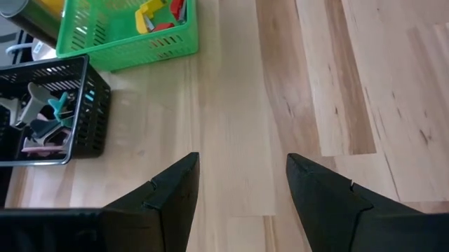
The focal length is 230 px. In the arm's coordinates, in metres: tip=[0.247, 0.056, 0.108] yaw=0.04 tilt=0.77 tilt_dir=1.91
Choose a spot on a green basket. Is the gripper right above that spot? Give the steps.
Green basket: pixel (99, 33)
Going straight down, the gripper lands at: (271, 192)
Error right in the image: about -0.204 m
Error up in the image: about 0.202 m
Image right, in the arm's axes = (cos(yaw), sin(yaw)) = (cos(0.04), sin(0.04)) = (0.999, 0.040)
Image up, in the arm's axes = (-sin(yaw), cos(yaw)) = (-0.040, 0.999)
Move = error right * image right + error up * image up = -0.204 * (0.999, 0.040) + 0.202 * (-0.040, 0.999) = (-0.212, 0.194) m
Goal = tip + move = (0.247, 0.056) + (-0.212, 0.194) = (0.035, 0.250) m
Distance to move = sqrt((-0.212)^2 + 0.194^2) = 0.287 m
Lined up (within 0.02 m)? 0.287 >= 0.02, so no
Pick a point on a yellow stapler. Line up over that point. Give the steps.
Yellow stapler: pixel (144, 15)
Going straight down, the gripper lands at: (271, 192)
Error right in the image: about -0.142 m
Error up in the image: about 0.222 m
Image right, in the arm's axes = (cos(yaw), sin(yaw)) = (cos(0.04), sin(0.04)) = (0.999, 0.040)
Image up, in the arm's axes = (-sin(yaw), cos(yaw)) = (-0.040, 0.999)
Move = error right * image right + error up * image up = -0.142 * (0.999, 0.040) + 0.222 * (-0.040, 0.999) = (-0.151, 0.216) m
Goal = tip + move = (0.247, 0.056) + (-0.151, 0.216) = (0.096, 0.272) m
Distance to move = sqrt((-0.151)^2 + 0.216^2) = 0.264 m
Lined up to begin with (within 0.02 m)? 0.264 >= 0.02, so no
